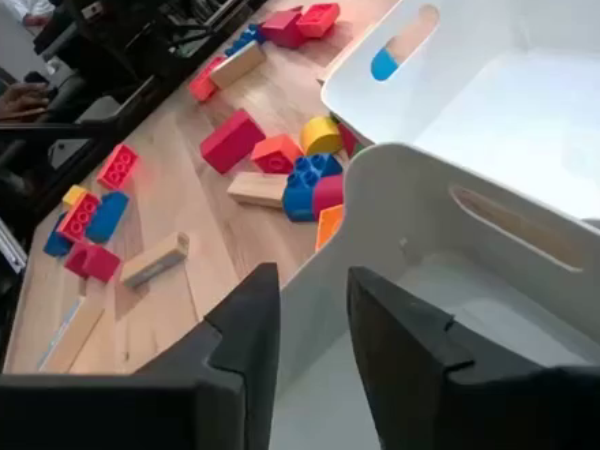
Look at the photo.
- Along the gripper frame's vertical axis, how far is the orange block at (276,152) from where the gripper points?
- Down by 3.0 cm.
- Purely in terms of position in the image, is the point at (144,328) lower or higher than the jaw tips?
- Lower.
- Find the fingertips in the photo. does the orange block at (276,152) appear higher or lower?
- Higher.
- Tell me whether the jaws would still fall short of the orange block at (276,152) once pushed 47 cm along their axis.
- Nope.
